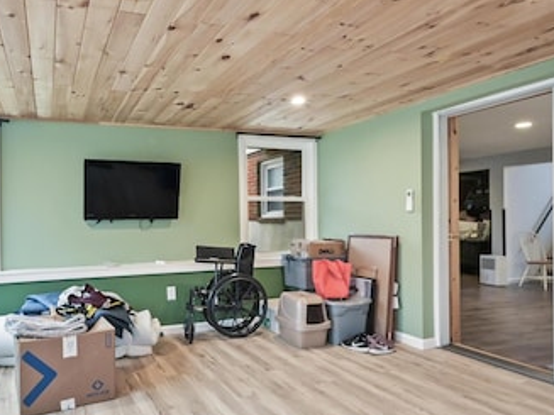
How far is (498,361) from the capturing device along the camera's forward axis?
3689mm

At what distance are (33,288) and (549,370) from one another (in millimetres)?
4395

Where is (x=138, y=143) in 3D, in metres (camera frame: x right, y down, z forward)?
(-1.49, -0.67, 4.40)

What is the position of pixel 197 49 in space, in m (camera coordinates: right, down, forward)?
(-0.49, -0.92, 2.55)

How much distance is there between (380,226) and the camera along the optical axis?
4.48 metres

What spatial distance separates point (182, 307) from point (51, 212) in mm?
1643

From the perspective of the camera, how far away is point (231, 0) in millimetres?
2008

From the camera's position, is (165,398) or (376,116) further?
(376,116)

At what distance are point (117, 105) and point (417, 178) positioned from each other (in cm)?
273

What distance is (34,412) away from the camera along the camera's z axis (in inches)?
94.8

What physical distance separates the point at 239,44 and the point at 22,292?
304 centimetres

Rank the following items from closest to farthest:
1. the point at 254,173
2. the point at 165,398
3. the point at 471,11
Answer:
the point at 471,11
the point at 165,398
the point at 254,173

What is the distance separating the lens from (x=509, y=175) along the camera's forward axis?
27.7 feet

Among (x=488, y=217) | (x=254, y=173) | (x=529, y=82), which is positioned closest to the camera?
(x=529, y=82)

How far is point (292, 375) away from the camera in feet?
10.6

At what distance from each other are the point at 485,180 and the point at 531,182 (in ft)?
2.37

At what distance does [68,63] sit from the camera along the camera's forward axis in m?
2.59

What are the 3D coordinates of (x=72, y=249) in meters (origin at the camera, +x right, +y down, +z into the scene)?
(-2.09, 0.43, 4.06)

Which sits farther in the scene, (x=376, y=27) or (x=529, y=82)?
(x=529, y=82)

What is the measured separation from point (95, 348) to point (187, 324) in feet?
4.70

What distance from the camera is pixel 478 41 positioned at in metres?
2.73

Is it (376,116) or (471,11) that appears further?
(376,116)

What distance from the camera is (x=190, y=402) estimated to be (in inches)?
106
